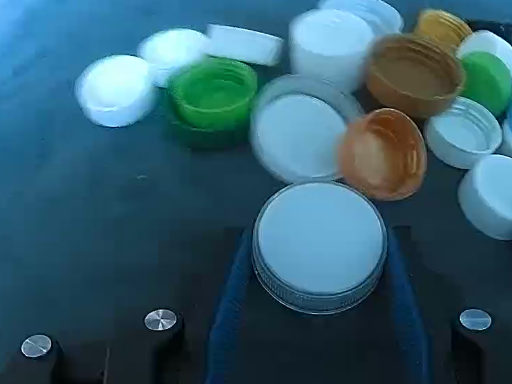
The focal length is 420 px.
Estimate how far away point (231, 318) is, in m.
0.09
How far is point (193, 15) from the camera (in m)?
0.21
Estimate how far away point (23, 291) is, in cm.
11.0
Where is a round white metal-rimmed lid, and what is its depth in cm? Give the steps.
Position in the image: (319, 246)
Endpoints: (319, 182), (319, 315)
Size in pixels = 315 - 182 = 133 px
True size ≈ 3.9 cm
Depth = focal length × true size / size in pixels = 420 × 3.9 / 133 = 12.3 cm
